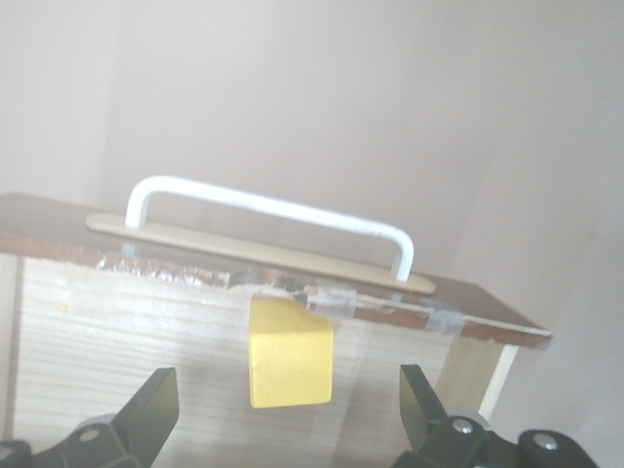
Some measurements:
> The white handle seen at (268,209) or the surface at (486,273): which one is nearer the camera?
white handle seen at (268,209)
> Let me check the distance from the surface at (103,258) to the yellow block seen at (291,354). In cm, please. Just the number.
10.8
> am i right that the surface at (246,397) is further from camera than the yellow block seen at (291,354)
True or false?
true
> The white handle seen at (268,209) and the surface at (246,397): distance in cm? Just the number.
15.2
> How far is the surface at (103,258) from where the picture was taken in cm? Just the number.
17.0
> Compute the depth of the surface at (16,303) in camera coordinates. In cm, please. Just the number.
23.6
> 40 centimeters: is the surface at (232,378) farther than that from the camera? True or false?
false
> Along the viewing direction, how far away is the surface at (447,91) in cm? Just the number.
34.7
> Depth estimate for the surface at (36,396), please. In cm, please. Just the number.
25.7
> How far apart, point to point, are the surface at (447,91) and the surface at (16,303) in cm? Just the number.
37.4
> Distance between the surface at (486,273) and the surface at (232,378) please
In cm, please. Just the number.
29.0
